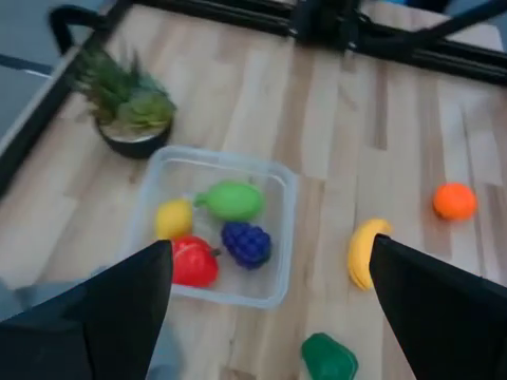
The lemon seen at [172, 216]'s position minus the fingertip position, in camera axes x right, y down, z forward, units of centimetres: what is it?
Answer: (-8.4, 0.7, 27.9)
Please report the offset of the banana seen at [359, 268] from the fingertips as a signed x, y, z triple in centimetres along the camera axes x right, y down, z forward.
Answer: (13.2, 6.9, 29.0)
